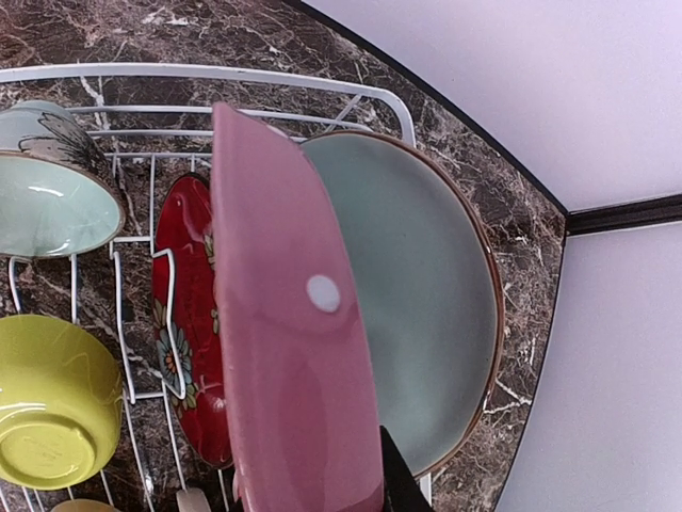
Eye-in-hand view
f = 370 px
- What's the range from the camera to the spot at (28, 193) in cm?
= 17.1
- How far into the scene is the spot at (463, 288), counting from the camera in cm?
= 14.2
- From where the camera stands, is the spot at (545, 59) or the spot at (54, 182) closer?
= spot at (54, 182)
